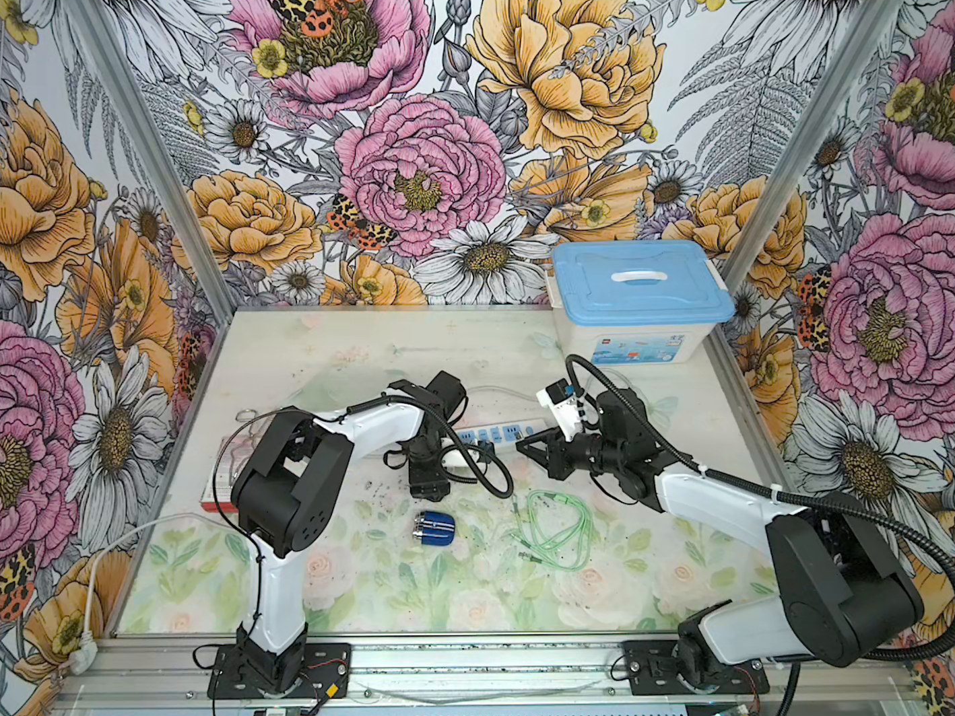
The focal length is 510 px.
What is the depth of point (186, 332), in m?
1.10
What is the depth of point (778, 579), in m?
0.48
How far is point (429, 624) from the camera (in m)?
0.80
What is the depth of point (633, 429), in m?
0.71
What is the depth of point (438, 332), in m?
1.19
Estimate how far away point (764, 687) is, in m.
0.74
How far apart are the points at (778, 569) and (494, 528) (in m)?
0.49
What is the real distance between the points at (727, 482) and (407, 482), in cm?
54.8
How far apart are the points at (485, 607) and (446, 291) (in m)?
0.71
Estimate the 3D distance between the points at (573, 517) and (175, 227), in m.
0.97
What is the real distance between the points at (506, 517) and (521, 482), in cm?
7.6
